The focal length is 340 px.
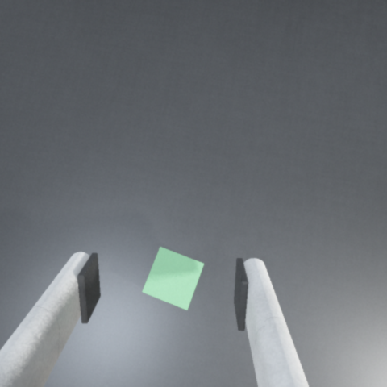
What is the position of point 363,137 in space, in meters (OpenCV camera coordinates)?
(0.091, -0.030, 0.185)

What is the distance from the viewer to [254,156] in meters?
0.18

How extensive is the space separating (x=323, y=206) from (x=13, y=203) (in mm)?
158

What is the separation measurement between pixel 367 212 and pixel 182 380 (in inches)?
4.77

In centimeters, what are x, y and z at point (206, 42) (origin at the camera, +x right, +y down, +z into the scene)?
(0.8, -8.8, 19.8)

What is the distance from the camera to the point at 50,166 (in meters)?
0.18

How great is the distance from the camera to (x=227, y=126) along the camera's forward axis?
0.18 m

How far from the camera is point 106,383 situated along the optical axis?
15.2cm

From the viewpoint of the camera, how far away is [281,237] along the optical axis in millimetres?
171

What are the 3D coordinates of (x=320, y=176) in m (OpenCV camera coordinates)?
(0.066, -0.009, 0.179)

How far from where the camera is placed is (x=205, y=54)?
0.20 m

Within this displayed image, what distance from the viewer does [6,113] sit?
0.602 feet

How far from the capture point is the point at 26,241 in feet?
0.55

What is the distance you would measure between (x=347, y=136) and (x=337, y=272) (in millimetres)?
72

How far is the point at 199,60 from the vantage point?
19.4 cm

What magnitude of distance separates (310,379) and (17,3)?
25.8 cm

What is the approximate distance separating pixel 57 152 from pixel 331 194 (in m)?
0.14
